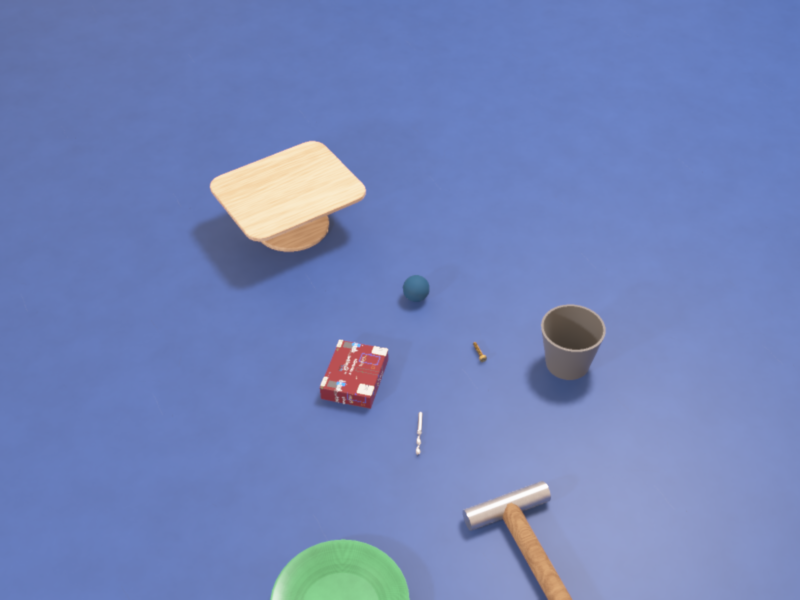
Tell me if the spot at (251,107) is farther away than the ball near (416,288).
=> Yes.
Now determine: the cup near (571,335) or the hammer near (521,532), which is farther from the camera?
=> cup
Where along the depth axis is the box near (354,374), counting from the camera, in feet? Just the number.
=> 4.6
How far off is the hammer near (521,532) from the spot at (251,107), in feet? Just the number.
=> 3.3
